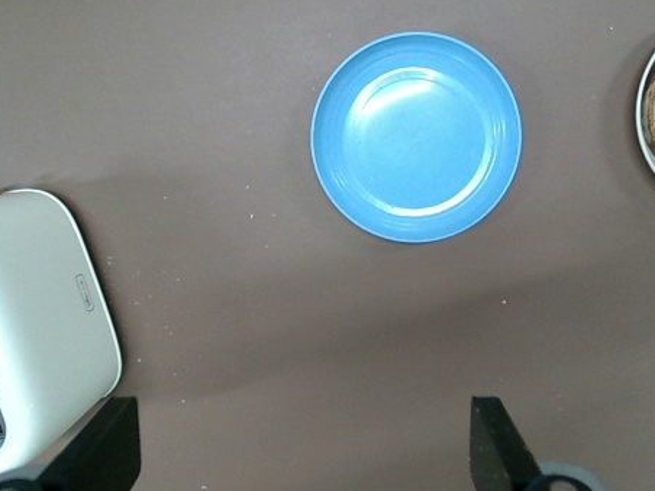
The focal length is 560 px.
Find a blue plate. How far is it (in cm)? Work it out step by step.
Location: (416, 120)
Edges: (416, 32), (416, 242)
Span in pixels = 242 − 32 = 210 px
Physical span ≈ 20.1 cm
Distance from the camera = focal length × physical span ÷ span in pixels = 560 × 20.1 ÷ 210 = 53.6 cm
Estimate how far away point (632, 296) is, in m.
0.562
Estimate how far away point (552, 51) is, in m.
0.542
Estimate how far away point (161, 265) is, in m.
0.583
